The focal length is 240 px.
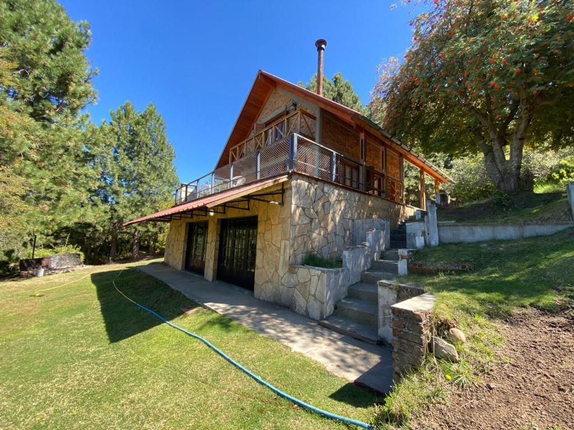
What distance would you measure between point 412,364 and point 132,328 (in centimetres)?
653

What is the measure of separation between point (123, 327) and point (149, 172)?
68.6 ft

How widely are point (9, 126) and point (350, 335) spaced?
15512mm

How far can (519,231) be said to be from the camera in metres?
6.34

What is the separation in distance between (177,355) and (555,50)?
11842mm

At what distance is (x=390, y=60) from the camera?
11.6 m

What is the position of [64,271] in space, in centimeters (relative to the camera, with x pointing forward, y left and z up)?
(1758, 1640, -420)

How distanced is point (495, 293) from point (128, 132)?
28369mm

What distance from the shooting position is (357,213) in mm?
9641

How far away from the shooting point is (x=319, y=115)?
1056 centimetres

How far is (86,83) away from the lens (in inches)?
579

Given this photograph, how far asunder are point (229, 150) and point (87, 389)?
15031 mm

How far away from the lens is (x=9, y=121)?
9.98 meters

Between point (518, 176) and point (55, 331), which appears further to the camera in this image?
point (518, 176)

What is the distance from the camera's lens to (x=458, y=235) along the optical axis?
23.6 feet

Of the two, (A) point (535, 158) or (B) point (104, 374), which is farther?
(A) point (535, 158)

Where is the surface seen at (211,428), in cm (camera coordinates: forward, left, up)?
(277, 88, -249)

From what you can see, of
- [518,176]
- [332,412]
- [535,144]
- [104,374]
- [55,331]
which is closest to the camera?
[332,412]

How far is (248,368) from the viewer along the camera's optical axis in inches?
154

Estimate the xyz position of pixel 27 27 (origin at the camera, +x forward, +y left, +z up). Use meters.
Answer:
(12.30, 13.42, 9.72)

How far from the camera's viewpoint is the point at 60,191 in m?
13.4

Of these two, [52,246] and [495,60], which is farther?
[52,246]

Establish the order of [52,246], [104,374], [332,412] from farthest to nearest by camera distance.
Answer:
[52,246] → [104,374] → [332,412]
